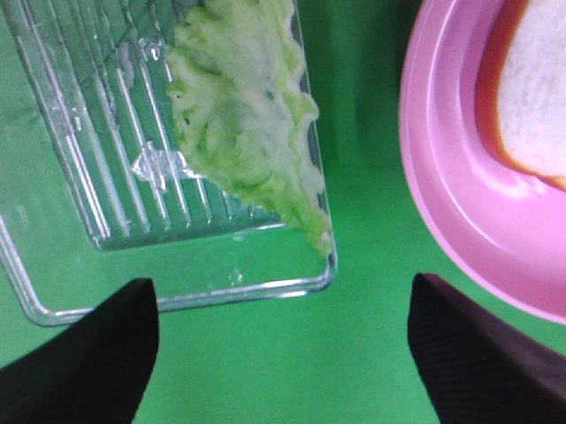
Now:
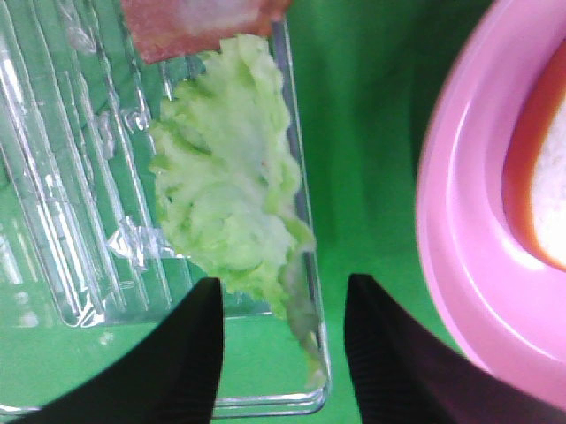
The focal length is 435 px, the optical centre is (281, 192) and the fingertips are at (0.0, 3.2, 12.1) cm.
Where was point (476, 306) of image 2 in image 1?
[452, 212]
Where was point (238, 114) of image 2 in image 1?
[244, 32]
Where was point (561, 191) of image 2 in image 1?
[522, 98]
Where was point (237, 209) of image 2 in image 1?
[247, 126]
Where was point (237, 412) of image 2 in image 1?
[253, 295]
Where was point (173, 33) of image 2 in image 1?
out of view
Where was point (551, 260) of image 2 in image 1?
[515, 163]
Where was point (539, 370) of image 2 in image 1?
[504, 265]
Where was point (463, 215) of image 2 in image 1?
[441, 129]
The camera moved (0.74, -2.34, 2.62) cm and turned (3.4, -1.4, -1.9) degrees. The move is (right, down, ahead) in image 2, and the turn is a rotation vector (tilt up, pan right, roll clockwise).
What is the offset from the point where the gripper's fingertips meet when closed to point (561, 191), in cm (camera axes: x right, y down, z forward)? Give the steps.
Same point in image 1: (522, 98)
Lens distortion: small
With the camera's turn undone = (522, 98) rotated by (-3.4, 1.4, 1.9) degrees = (536, 132)
Shift in y = 132 - 191 = -59 px
Pixels from centre = 132 - 192 = -60 px
Depth = (focal length × move down - pixels from centre × move ahead) / shift = (435 × (-2.34) - (-60) × 2.62) / (-59) = (-1017.9 - (-157.2)) / (-59) = -860.7 / (-59) = 14.6 cm
Right of the camera = (x - centre x) × depth / focal length = (561 - 281) × 14.6 / 435 = 9.4 cm
Down from the camera = (y - centre y) × depth / focal length = (191 - 192) × 14.6 / 435 = 0.0 cm
From the fingertips = (right, down, depth) - fingertips = (9.4, 0.0, 14.6) - (0.0, 3.2, 12.1) = (9.4, -3.2, 2.5) cm
Between the fingers? no
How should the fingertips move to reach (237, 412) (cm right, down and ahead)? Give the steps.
Same point in image 1: (253, 295)
Lens distortion: small
With the camera's turn undone = (253, 295) rotated by (-3.4, 1.4, 1.9) degrees = (259, 322)
Shift in y = 322 - 412 = -90 px
Pixels from centre = 322 - 192 = 130 px
Depth = (focal length × move down - pixels from centre × move ahead) / shift = (435 × (-2.34) - 130 × 2.62) / (-90) = (-1017.9 - 340.6) / (-90) = -1358.5 / (-90) = 15.1 cm
Right of the camera = (x - centre x) × depth / focal length = (237 - 281) × 15.1 / 435 = -1.5 cm
Down from the camera = (y - centre y) × depth / focal length = (412 - 192) × 15.1 / 435 = 7.6 cm
From the fingertips = (right, down, depth) - fingertips = (-1.5, 7.6, 15.1) - (0.0, 3.2, 12.1) = (-1.5, 4.4, 3.0) cm
Between the fingers? no
